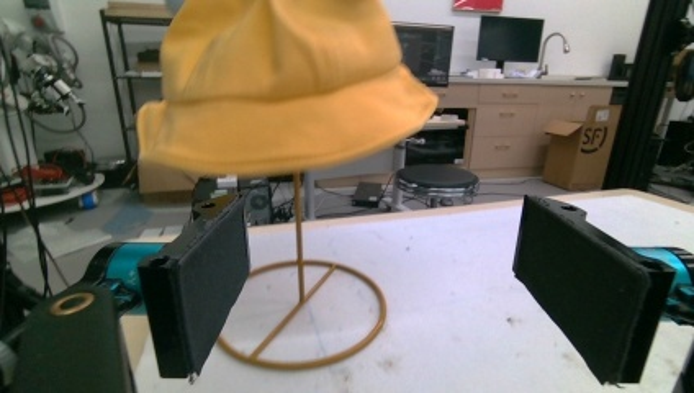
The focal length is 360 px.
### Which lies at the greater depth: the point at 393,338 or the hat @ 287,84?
point at 393,338

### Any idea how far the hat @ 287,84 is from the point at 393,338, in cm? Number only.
21.1

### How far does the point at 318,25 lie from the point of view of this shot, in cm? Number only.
21.2

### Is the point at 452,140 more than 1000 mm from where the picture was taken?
yes

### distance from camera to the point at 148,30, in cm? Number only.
279.9

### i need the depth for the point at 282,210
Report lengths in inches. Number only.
81.2

